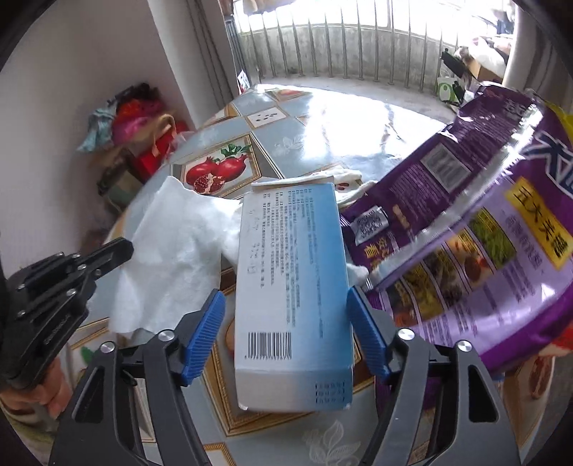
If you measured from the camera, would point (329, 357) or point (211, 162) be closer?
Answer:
point (329, 357)
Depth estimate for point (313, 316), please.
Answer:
approximately 11.9 cm
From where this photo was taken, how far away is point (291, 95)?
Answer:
approximately 38.3 cm
